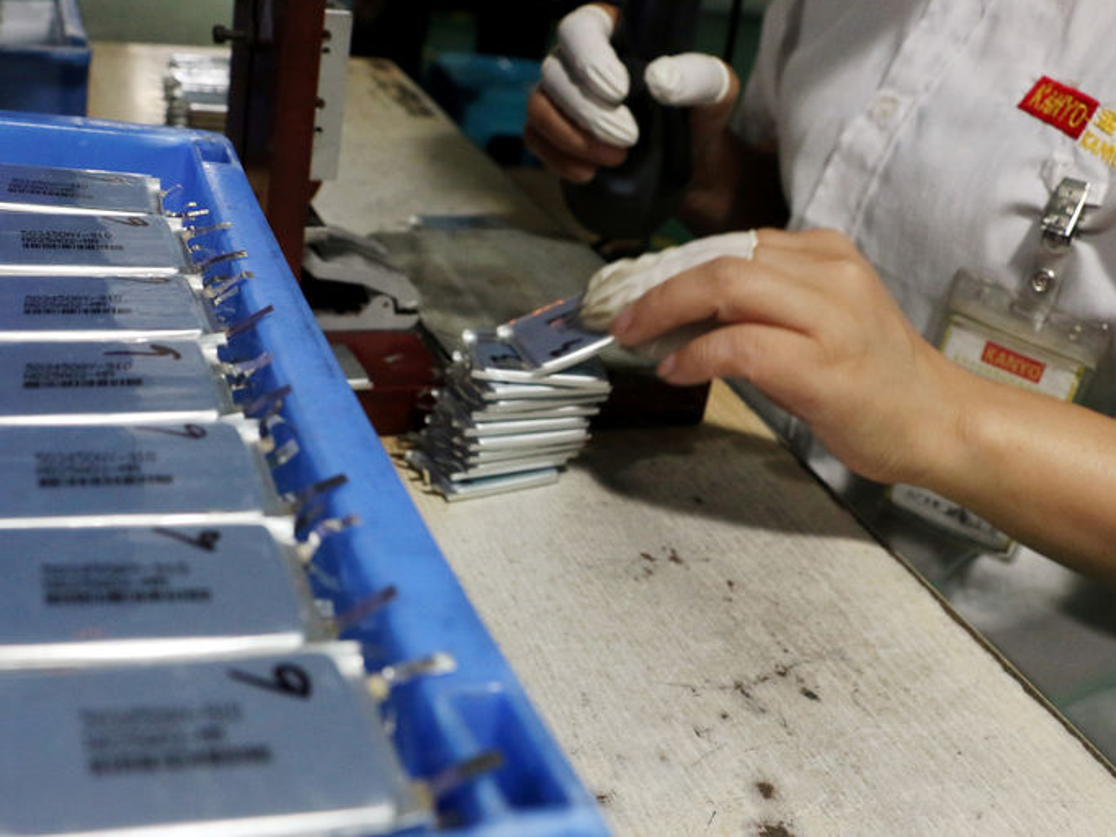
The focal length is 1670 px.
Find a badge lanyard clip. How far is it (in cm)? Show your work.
Location: (1053, 249)
Opposite edges: (1031, 322), (1075, 179)
Span in pixels = sqrt((1075 - 1031)^2 + (322 - 179)^2) = 150 px
True span: about 6.1 cm
Depth = focal length * true span / span in pixels = 1670 * 6.1 / 150 = 67.9 cm
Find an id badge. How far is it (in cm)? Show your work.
Location: (1008, 360)
Opposite edges: (946, 530), (1028, 301)
Span in pixels = sqrt((1028 - 946)^2 + (530 - 301)^2) = 243 px
True span: about 9.9 cm
Depth = focal length * true span / span in pixels = 1670 * 9.9 / 243 = 68.0 cm
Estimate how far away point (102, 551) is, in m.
0.397
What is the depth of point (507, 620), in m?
0.563
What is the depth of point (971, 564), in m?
0.732
